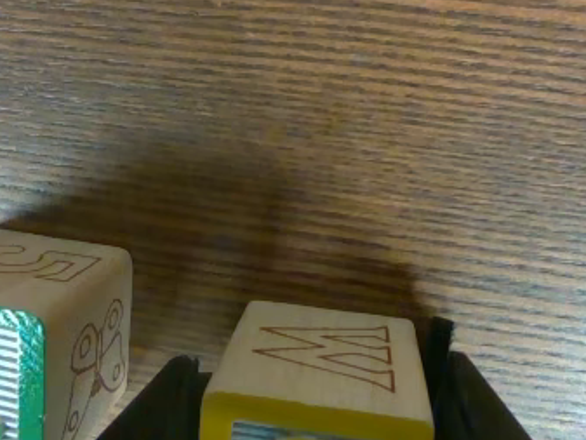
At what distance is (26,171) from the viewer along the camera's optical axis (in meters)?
0.103

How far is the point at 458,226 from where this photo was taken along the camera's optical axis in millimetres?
96

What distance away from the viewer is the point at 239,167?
0.322ft

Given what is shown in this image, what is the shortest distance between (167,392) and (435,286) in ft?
0.158

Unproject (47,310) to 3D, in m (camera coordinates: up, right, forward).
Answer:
(-0.013, -0.034, 0.079)

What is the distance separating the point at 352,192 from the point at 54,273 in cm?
5.0

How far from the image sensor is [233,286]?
4.08 inches

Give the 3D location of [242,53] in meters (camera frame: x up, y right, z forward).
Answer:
(0.028, -0.008, 0.093)

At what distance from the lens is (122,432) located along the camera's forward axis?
0.068 metres

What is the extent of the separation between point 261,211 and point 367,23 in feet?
0.119

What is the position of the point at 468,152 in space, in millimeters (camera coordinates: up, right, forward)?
(11, 29, 93)

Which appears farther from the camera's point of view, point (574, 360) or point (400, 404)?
point (574, 360)

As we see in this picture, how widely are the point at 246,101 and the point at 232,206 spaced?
0.018 metres

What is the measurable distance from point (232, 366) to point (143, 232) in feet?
0.115

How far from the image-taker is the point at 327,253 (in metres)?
0.100

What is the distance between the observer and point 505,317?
0.325ft

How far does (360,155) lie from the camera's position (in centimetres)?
9.5

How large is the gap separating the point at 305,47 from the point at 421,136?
0.024 metres

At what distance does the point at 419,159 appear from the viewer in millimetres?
94

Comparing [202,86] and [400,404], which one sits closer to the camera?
[400,404]

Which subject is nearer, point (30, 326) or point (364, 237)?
point (30, 326)
